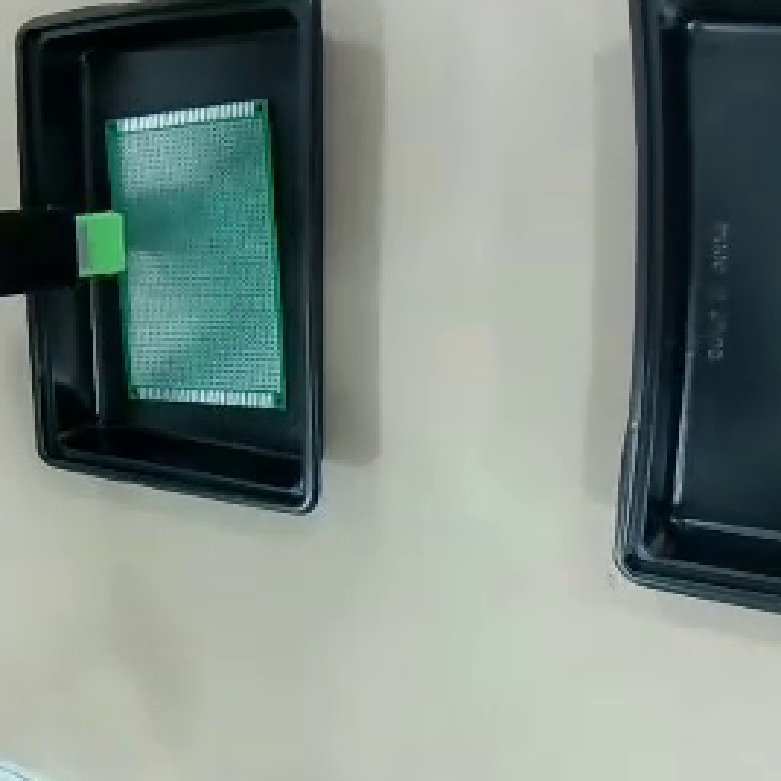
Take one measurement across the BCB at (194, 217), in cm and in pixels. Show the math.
Physical size ≈ 12.1 cm
Endpoints: (185, 108), (211, 404)
Size in the image = √((211 - 185)² + (404 - 108)²) = 297 px
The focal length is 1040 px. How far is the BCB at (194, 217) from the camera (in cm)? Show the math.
Distance from the camera = focal length × physical size / size in the image = 1040 × 12.1 / 297 = 42.4 cm
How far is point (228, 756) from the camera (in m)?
0.484
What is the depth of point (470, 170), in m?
0.335
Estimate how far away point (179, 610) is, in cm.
47.4
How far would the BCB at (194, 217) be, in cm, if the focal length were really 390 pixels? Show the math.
Distance from the camera = focal length × physical size / size in the image = 390 × 12.1 / 297 = 15.9 cm
